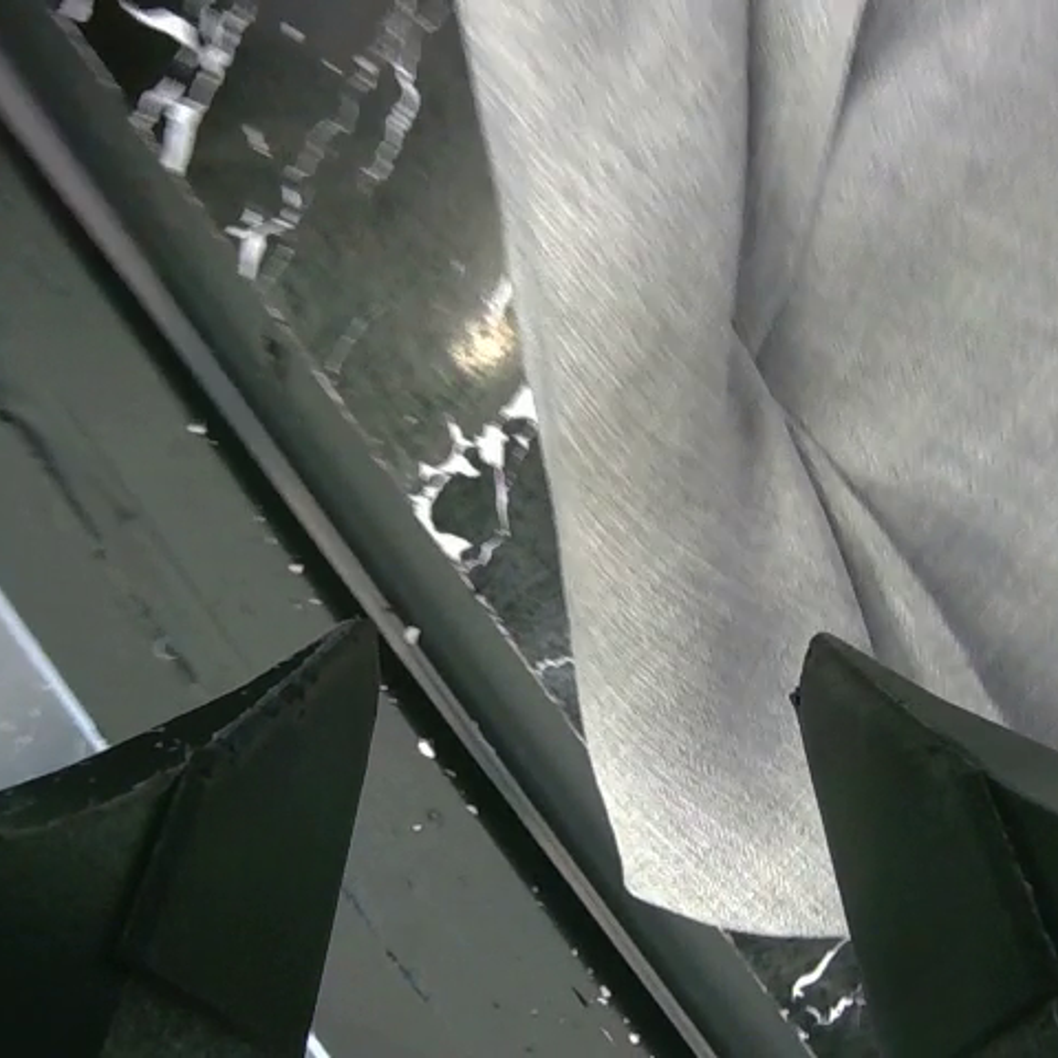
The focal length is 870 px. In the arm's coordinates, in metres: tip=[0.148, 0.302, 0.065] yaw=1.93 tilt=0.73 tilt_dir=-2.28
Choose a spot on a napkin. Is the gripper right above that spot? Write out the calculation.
Napkin: pixel (977, 331)
Spot straight below the gripper: (638, 601)
Error right in the picture ≈ 0.059 m
Error up in the picture ≈ 0.053 m
Picture right, in the arm's axes = (cos(yaw), sin(yaw)) = (cos(1.93), sin(1.93)) = (-0.352, 0.936)
Picture up, in the arm's axes = (-sin(yaw), cos(yaw)) = (-0.936, -0.352)
Move = error right · picture right + error up · picture up = 0.059 · (-0.352, 0.936) + 0.053 · (-0.936, -0.352) = (-0.070, 0.037) m
New position = tip + move = (0.148, 0.302) + (-0.070, 0.037) = (0.078, 0.339) m
Length of the move = √((-0.070)² + 0.037²) = 0.079 m
Lined up (within 0.02 m)? 0.079 ≥ 0.02, so no
